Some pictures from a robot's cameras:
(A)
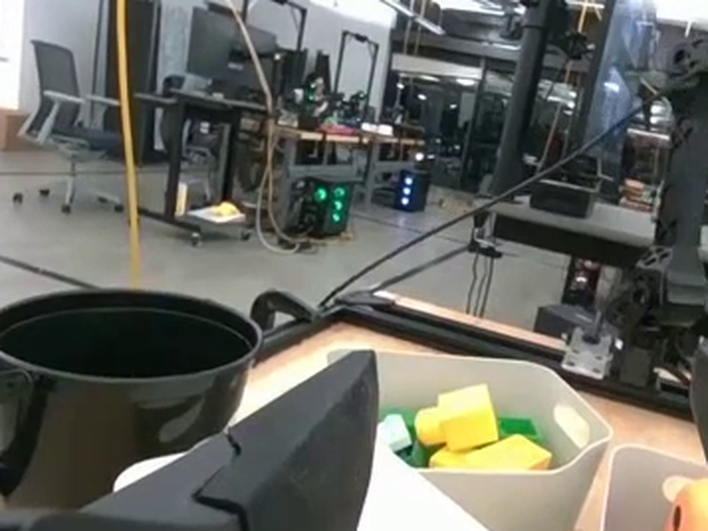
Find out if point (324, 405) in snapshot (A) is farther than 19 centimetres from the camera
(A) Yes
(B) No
B
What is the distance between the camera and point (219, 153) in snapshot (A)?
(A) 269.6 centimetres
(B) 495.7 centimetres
B
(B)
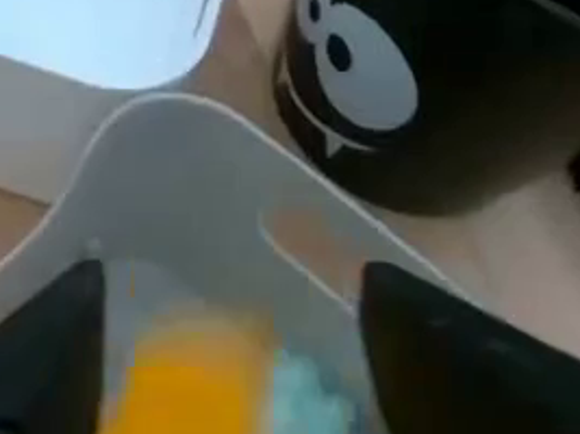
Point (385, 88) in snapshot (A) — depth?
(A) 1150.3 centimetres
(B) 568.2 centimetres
B
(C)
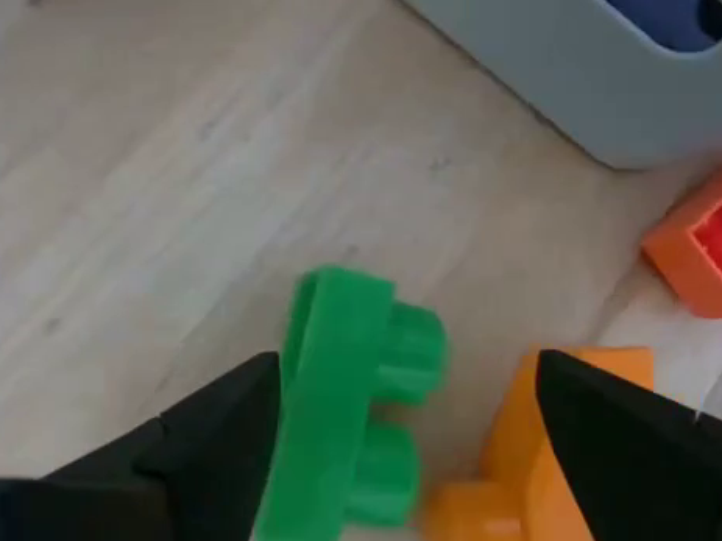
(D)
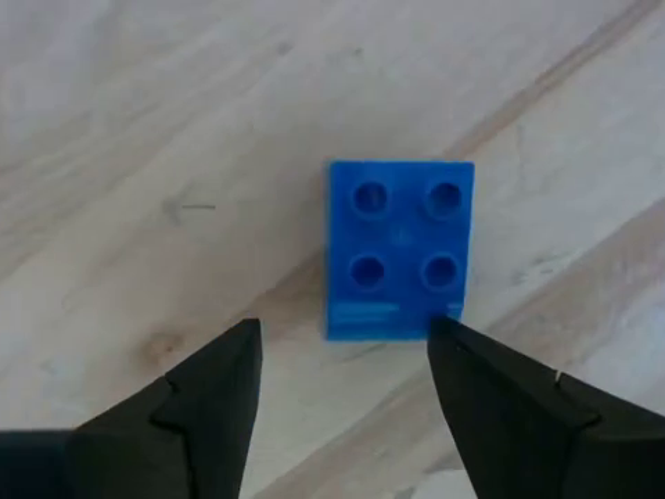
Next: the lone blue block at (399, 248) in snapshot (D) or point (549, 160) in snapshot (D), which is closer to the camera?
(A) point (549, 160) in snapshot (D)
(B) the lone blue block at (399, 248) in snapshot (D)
B
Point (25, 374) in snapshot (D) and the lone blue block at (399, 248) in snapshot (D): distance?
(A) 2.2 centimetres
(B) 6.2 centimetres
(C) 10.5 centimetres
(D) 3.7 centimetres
C
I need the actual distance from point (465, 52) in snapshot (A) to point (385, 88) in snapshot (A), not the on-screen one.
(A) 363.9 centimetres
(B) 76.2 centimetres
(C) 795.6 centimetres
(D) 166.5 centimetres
B
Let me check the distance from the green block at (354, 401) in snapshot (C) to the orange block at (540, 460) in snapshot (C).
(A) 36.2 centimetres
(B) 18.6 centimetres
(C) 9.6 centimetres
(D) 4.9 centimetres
D
